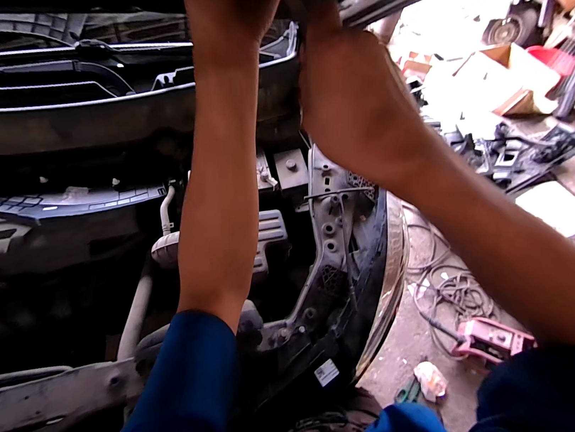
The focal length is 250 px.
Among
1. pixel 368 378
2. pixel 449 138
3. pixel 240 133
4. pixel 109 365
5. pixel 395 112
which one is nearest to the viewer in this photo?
pixel 395 112

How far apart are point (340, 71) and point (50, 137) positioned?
807 mm

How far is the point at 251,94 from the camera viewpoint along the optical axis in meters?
0.224

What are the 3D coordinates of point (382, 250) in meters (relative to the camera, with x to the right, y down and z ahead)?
(0.230, 0.084, 0.599)

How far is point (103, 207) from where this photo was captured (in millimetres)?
631

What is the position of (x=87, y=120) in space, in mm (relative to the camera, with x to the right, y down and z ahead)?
(-519, -247, 645)

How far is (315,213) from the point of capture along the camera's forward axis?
2.142ft

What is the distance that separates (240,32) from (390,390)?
1.603 metres

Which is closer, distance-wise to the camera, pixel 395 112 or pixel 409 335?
pixel 395 112

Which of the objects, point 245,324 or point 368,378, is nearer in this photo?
point 245,324

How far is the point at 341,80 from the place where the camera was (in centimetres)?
14.8

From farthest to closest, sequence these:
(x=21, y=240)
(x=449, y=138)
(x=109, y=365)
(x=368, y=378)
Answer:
(x=449, y=138) > (x=368, y=378) > (x=21, y=240) > (x=109, y=365)

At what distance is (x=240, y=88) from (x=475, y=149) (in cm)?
232.3

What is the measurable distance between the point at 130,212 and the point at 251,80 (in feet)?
1.955

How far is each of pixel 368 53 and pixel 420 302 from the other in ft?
5.738

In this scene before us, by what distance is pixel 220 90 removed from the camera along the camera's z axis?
0.208 m

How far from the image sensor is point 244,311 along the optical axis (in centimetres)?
50.4

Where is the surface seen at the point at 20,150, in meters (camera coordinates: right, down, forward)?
(-0.668, -0.163, 0.621)

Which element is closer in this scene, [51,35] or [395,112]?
[395,112]

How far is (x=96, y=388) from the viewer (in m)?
0.439

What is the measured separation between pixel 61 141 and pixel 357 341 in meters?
0.867

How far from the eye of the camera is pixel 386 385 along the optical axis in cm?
128.8

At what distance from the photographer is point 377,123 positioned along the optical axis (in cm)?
14.9
